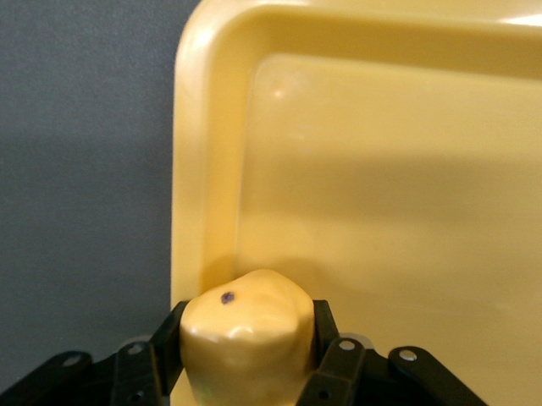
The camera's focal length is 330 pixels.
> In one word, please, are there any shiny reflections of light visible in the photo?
Yes
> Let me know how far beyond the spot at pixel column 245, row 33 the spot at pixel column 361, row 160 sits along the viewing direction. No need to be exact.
about 3 centimeters
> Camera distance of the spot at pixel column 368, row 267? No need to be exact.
about 17 centimeters
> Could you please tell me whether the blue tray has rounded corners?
The tray is yellow, with a rounded corner visible
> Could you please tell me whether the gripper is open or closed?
Closed around an object
